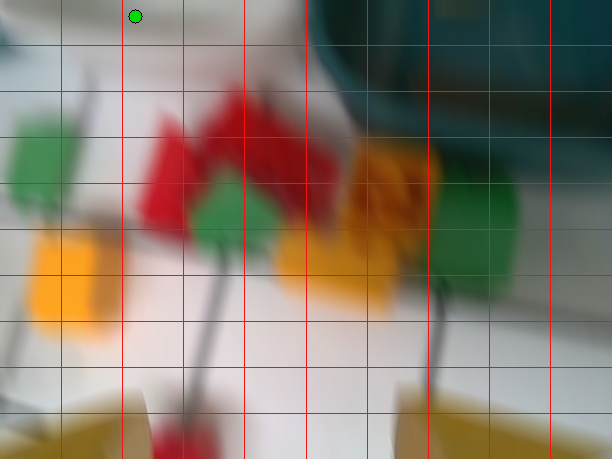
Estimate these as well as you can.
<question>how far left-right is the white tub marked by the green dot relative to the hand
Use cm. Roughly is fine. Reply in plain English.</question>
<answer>Roughly 7 cm left for the white tub marked by the green dot.</answer>
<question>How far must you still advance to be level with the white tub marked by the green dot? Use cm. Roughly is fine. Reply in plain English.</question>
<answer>About 23 cm along the axis.</answer>
